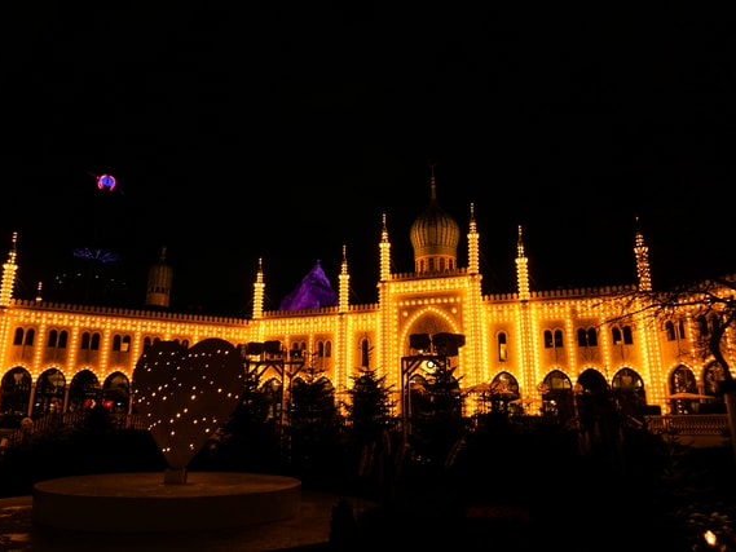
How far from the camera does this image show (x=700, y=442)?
2119 centimetres

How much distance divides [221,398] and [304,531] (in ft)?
11.0

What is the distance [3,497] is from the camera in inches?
536

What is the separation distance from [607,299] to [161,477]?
1181 inches

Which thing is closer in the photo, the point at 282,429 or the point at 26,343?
the point at 282,429

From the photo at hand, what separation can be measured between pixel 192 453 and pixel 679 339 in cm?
2961

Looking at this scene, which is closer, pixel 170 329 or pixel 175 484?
pixel 175 484

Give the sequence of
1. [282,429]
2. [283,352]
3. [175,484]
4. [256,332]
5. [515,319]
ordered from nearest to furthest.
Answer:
[175,484] < [282,429] < [283,352] < [515,319] < [256,332]

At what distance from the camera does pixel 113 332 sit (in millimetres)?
39822

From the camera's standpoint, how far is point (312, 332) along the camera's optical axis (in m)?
42.0

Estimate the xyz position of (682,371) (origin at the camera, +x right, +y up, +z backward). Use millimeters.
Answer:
(17692, -5399, -31830)

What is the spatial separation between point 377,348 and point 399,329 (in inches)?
84.3

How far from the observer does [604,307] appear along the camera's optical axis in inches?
1380

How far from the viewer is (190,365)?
11346 millimetres

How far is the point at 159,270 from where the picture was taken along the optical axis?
190 ft

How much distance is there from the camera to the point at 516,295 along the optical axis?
3705cm

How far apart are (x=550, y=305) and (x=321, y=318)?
16.3 meters

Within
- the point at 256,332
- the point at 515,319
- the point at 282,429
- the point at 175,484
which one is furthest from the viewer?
the point at 256,332

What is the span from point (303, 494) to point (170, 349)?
514 centimetres

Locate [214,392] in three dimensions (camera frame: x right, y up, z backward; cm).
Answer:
(-310, -235, -1130)

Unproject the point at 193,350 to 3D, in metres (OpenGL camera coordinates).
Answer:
(-3.59, -1.55, -11.53)

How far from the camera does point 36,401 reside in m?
36.9
